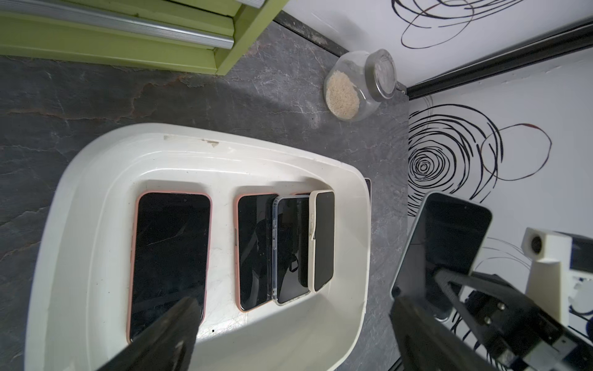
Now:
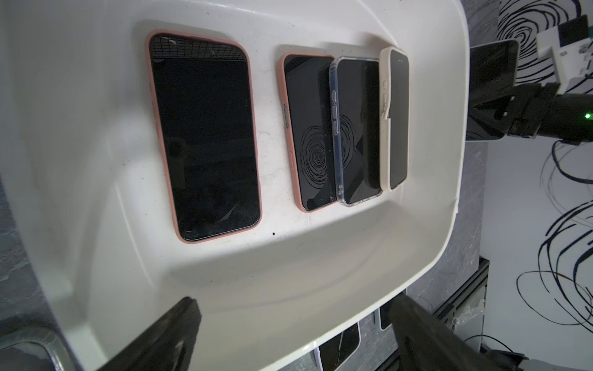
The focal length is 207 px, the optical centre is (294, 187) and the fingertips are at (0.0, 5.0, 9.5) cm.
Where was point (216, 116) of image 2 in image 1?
[179, 242]
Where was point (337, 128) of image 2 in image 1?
[275, 245]
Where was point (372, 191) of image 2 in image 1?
[302, 290]
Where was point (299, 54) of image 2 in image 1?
[250, 195]
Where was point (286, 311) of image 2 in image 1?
out of view
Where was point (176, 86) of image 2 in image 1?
[153, 224]
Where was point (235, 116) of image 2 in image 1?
[194, 241]
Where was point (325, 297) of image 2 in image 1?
out of view
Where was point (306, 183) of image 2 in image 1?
[246, 287]
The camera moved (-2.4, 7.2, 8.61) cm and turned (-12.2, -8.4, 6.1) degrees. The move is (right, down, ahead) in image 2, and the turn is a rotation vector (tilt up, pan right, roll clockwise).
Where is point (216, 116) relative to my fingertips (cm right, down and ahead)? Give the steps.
In image 1: (179, 242)
Lens distortion: small, but non-square pixels can throw off triangulation
Depth by eye ≈ 17.1 cm
Right of the camera ≈ -6.5 cm
Down from the camera ≈ -5.5 cm
Offset = (right, down, depth) - fingertips = (-6.5, -5.5, 17.1) - (0.0, 5.0, 9.5) = (-6.5, -10.5, 7.6) cm
Between the fingers? no
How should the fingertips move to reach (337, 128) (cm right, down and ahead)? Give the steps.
In image 1: (275, 245)
Lens distortion: small, but non-square pixels can throw off triangulation
Depth by eye ≈ 21.9 cm
Right of the camera ≈ 4.6 cm
Down from the camera ≈ -5.8 cm
Offset = (right, down, depth) - fingertips = (4.6, -5.8, 21.9) - (0.0, 5.0, 9.5) = (4.6, -10.8, 12.4) cm
Between the fingers? no
